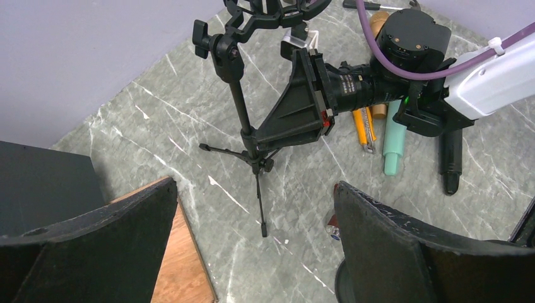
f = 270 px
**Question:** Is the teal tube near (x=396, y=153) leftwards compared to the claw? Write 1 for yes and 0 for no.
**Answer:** 0

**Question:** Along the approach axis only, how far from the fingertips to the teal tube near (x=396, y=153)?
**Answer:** 209 millimeters ahead.

